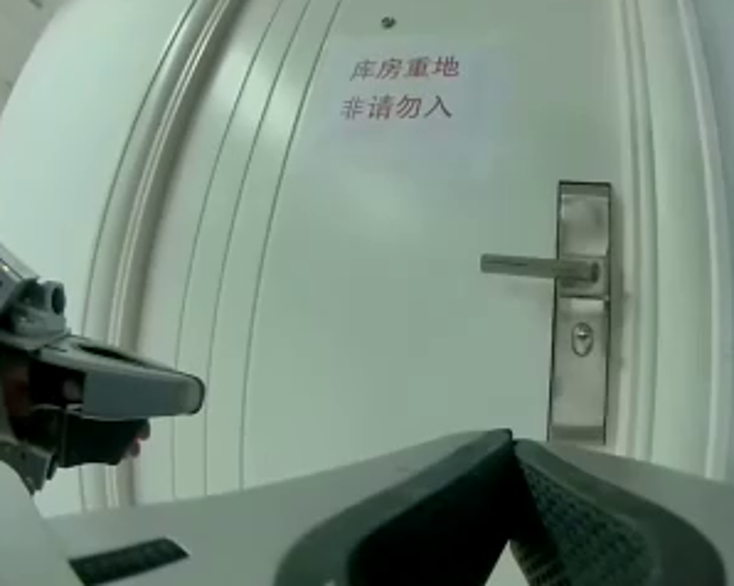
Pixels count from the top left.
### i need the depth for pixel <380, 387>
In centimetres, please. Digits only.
50.1

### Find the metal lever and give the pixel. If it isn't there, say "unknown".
<533, 267>

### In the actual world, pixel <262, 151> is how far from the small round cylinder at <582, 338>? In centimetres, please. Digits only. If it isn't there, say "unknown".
58.3

